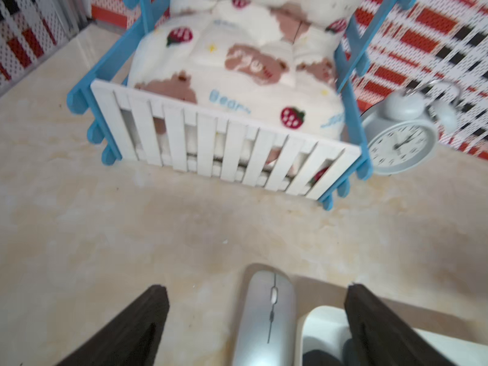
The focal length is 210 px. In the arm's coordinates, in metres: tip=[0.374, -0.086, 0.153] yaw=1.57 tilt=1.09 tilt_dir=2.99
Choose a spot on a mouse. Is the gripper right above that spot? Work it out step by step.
Mouse: at (264, 343)
Where the gripper would land: (216, 315)
Offset right in the image ≈ 0.044 m
Offset up in the image ≈ -0.022 m
Image right, in the arm's axes = (cos(yaw), sin(yaw)) = (cos(1.57), sin(1.57)) = (0.001, 1.000)
Image up, in the arm's axes = (-sin(yaw), cos(yaw)) = (-1.000, 0.001)
Move = offset right × image right + offset up × image up = 0.044 × (0.001, 1.000) + (-0.022) × (-1.000, 0.001) = (0.022, 0.044) m
Target = tip + move = (0.374, -0.086) + (0.022, 0.044) = (0.396, -0.042) m
Distance to move = √(0.022² + 0.044²) = 0.049 m
Lined up (within 0.02 m)? 0.049 ≥ 0.02, so no
